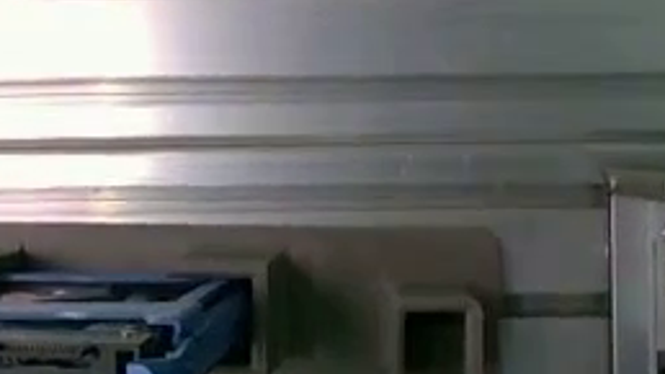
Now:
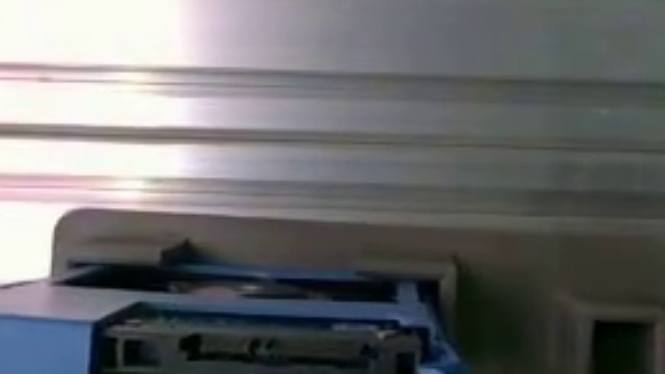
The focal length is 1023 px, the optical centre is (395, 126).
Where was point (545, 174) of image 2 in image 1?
[375, 169]
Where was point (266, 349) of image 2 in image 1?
out of view
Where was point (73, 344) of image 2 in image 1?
out of view
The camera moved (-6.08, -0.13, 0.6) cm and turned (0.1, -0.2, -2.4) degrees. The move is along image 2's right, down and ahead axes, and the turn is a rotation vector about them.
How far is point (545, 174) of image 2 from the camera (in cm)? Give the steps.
Match in image 1: (375, 169)
Lens distortion: small
Corrected for the turn = (375, 169) rotated by (-0.1, 0.2, 2.4) degrees = (377, 170)
Parallax in x = 377 - 545 = -168 px
Pixels from centre = 377 - 395 = -18 px
Depth = (focal length × move right - pixels from centre × move ahead) / parallax = (1023 × (-6.08) - (-18) × 0.6) / (-168) = (-6219.84 - (-10.8)) / (-168) = -6209.04 / (-168) = 37.0 cm
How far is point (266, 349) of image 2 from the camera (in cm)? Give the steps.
Match in image 1: out of view, so can't triangulate
Depth by eye ≈ 21.1 cm
